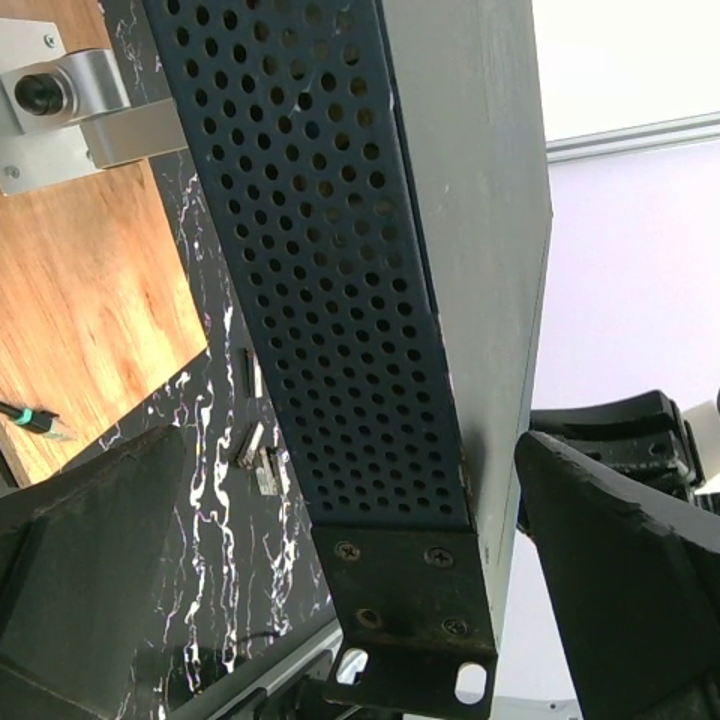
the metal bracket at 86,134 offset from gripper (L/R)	Left by 168 mm
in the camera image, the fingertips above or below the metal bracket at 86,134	Below
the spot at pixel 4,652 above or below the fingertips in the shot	Below
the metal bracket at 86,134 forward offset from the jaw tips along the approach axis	262 mm
